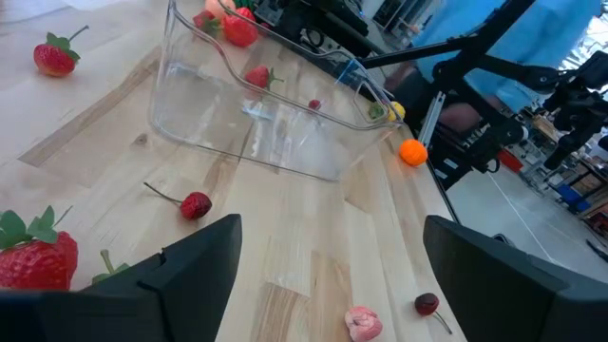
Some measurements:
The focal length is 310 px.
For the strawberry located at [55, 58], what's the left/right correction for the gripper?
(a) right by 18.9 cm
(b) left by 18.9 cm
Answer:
(b) left by 18.9 cm
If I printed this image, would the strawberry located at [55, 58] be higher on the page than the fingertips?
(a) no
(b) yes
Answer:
(b) yes
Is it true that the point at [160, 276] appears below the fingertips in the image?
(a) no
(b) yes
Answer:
(b) yes
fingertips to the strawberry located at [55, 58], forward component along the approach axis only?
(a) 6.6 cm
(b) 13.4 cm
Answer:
(b) 13.4 cm
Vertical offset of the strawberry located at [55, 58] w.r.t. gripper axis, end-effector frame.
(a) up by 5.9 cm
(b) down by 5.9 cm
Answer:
(a) up by 5.9 cm
